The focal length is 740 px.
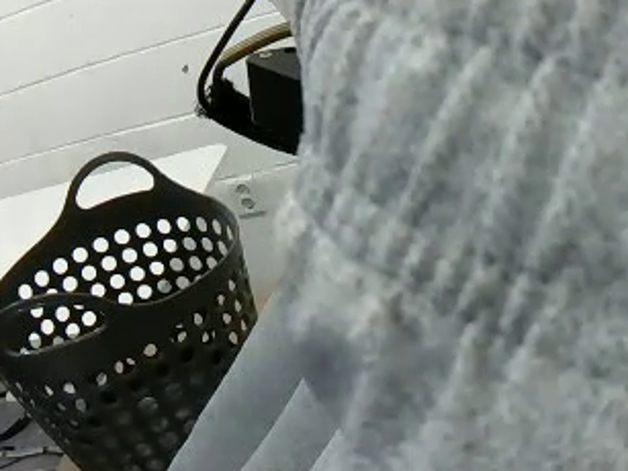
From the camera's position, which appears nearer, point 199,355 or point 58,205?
point 199,355

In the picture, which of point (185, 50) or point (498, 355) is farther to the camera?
point (185, 50)

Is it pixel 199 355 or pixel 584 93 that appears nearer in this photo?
pixel 584 93

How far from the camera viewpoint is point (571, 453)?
0.211 ft

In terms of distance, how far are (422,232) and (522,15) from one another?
22 mm

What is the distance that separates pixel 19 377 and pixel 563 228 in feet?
1.698

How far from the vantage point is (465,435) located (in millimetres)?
70

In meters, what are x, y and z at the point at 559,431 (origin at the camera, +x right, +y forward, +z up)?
(0.023, 0.065, -0.019)

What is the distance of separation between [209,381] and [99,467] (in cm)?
12.3

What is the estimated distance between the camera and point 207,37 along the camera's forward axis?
166.6 centimetres

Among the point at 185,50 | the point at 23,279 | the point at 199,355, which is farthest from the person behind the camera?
the point at 185,50

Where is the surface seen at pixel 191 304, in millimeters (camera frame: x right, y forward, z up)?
(-89, 535, -51)

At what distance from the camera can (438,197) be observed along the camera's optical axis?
6.8 centimetres

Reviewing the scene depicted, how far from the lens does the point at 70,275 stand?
0.732 metres

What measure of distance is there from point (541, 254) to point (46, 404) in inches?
20.77

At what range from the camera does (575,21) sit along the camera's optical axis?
5.8 centimetres

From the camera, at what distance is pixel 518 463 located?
2.64 inches

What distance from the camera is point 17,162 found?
188.6 cm

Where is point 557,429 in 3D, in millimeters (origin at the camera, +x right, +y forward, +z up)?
(22, 65, -18)

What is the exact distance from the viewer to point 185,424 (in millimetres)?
567

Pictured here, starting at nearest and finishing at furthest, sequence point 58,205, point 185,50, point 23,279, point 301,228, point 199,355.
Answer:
point 301,228, point 199,355, point 23,279, point 58,205, point 185,50

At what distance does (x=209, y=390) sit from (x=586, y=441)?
1.737 ft

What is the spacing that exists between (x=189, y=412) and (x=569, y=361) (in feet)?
1.743
